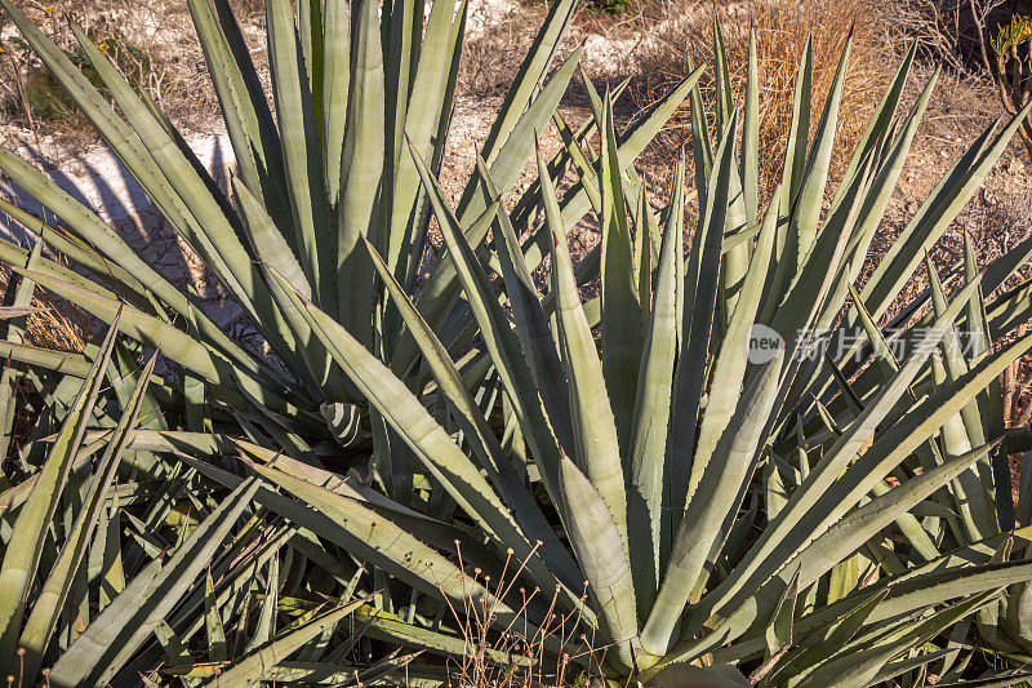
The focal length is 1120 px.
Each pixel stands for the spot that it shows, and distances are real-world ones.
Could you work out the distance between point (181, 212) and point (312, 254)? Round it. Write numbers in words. thirty-four centimetres
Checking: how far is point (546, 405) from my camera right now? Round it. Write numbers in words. two hundred thirty centimetres
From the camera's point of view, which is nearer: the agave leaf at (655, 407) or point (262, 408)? the agave leaf at (655, 407)
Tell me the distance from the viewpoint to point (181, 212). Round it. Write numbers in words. two hundred seventy-six centimetres
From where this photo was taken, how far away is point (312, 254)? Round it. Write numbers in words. two hundred eighty-nine centimetres
